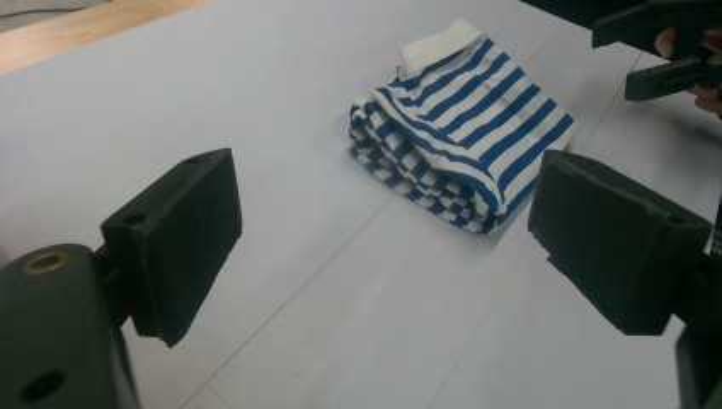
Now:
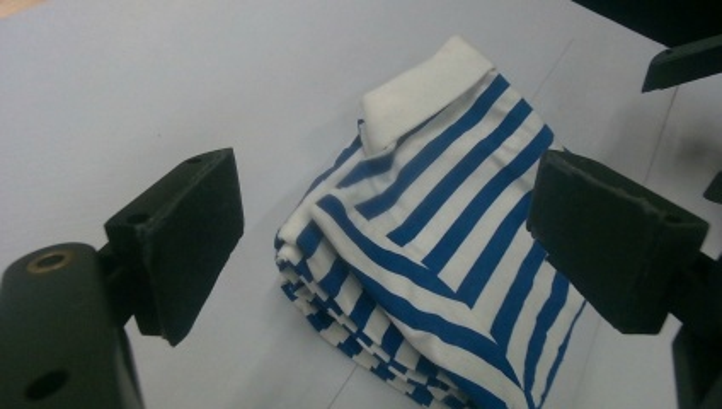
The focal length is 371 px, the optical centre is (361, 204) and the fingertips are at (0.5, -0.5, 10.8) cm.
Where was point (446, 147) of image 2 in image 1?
[453, 78]
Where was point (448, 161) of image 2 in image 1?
[455, 86]
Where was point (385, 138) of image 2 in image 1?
[414, 68]
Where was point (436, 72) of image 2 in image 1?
[447, 36]
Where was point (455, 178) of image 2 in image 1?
[459, 95]
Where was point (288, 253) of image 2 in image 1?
[360, 112]
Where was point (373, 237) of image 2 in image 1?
[408, 114]
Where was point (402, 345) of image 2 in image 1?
[428, 171]
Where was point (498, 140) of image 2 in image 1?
[487, 75]
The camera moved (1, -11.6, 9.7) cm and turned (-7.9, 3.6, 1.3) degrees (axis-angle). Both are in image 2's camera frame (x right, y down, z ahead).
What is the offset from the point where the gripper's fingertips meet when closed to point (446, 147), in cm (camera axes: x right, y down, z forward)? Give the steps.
Same point in image 1: (453, 78)
Lens distortion: small
Without the rotation = (453, 78) rotated by (7.9, -3.6, -1.3) degrees = (430, 18)
Parallax in y = 18 − 147 = -129 px
Pixels from centre = 18 − 204 = -186 px
Depth = (focal length × move down − pixels from centre × move ahead) ÷ parallax = (371 × (-11.6) − (-186) × 9.7) ÷ (-129) = (-4303.6 − (-1804.2)) ÷ (-129) = -2499.4 ÷ (-129) = 19.4 cm
Right of the camera = (x − centre x) × depth ÷ focal length = (446 − 361) × 19.4 ÷ 371 = 4.4 cm
Down from the camera = (y − centre y) × depth ÷ focal length = (147 − 204) × 19.4 ÷ 371 = -3.0 cm
Offset = (right, down, depth) − fingertips = (4.4, -3.0, 19.4) − (0.5, -0.5, 10.8) = (3.9, -2.5, 8.6) cm
Is that point where the fingertips would close? no
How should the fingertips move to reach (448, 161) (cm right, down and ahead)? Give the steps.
Same point in image 1: (455, 86)
Lens distortion: small
Without the rotation = (455, 86) rotated by (7.9, -3.6, -1.3) degrees = (432, 27)
Parallax in y = 27 − 161 = -134 px
Pixels from centre = 27 − 204 = -177 px
Depth = (focal length × move down − pixels from centre × move ahead) ÷ parallax = (371 × (-11.6) − (-177) × 9.7) ÷ (-134) = (-4303.6 − (-1716.9)) ÷ (-134) = -2586.7 ÷ (-134) = 19.3 cm
Right of the camera = (x − centre x) × depth ÷ focal length = (448 − 361) × 19.3 ÷ 371 = 4.5 cm
Down from the camera = (y − centre y) × depth ÷ focal length = (161 − 204) × 19.3 ÷ 371 = -2.2 cm
Offset = (right, down, depth) − fingertips = (4.5, -2.2, 19.3) − (0.5, -0.5, 10.8) = (4.0, -1.7, 8.5) cm
Is that point where the fingertips would close? no
